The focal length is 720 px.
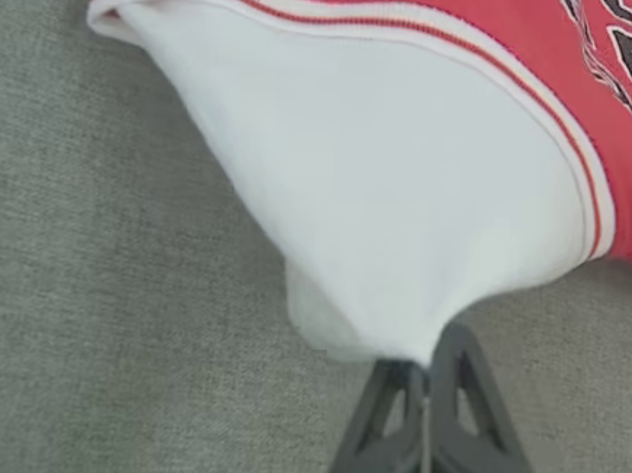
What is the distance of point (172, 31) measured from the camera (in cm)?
14.6

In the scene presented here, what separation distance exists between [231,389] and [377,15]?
8.8 centimetres

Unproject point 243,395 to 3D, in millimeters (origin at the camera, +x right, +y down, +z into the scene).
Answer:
(-16, 35, 159)

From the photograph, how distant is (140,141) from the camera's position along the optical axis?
165mm

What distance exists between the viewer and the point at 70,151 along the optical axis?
157 mm

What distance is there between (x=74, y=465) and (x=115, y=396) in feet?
0.048

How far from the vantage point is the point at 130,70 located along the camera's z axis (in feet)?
0.558

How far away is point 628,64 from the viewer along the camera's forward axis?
274 millimetres

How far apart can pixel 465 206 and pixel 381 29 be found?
46 mm

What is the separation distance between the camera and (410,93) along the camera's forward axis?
147 mm

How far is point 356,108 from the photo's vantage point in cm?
14.3

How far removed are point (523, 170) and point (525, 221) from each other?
0.039ft

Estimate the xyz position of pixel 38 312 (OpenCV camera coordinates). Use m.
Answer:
(-0.053, 0.015, 0.145)

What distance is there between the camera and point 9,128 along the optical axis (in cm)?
15.3

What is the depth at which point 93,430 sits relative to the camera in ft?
0.473

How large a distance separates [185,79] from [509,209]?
0.068 m

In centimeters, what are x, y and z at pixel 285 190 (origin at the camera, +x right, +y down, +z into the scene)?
(-0.5, -0.8, 12.9)
